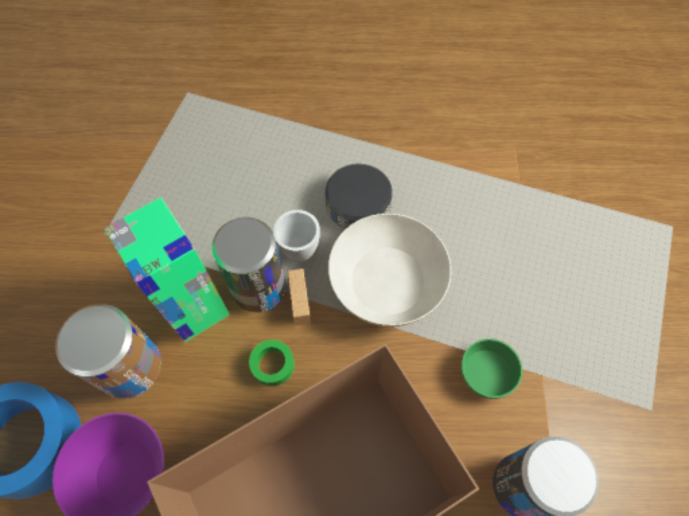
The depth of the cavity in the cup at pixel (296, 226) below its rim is 46 millimetres.
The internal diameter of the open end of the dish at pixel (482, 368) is 63 millimetres.
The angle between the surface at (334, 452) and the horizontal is 0 degrees.
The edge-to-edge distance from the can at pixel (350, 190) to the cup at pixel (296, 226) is 32 millimetres.
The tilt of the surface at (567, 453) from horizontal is 0 degrees.
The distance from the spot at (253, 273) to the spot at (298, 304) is 92 millimetres.
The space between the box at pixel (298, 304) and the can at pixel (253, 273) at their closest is 5 millimetres.
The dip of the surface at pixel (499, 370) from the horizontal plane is 0 degrees.
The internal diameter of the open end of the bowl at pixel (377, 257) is 139 millimetres.
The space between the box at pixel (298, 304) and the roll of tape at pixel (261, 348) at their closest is 29 millimetres.
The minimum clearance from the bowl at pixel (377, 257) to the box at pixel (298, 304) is 31 millimetres.
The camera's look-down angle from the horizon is 64 degrees.
